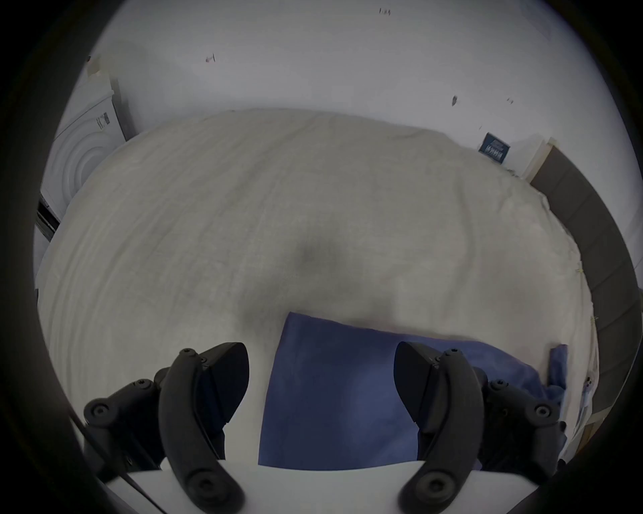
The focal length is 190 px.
Could you estimate how much farther point (278, 110) is from the camera than point (226, 171) in inches?
9.5 inches
What's the spatial distance between point (226, 171) and point (343, 388) in inches?
13.5 inches
how far point (315, 276) from point (345, 186)
Answer in inches.
6.1 inches
Which is closer to the camera if you compare point (345, 186) and point (272, 125)?
point (345, 186)
Is it the case that point (315, 276) lies farther from the camera than point (191, 353)? (Y/N)
Y
At what distance from the camera does point (343, 388) appear in inches?
5.1 inches
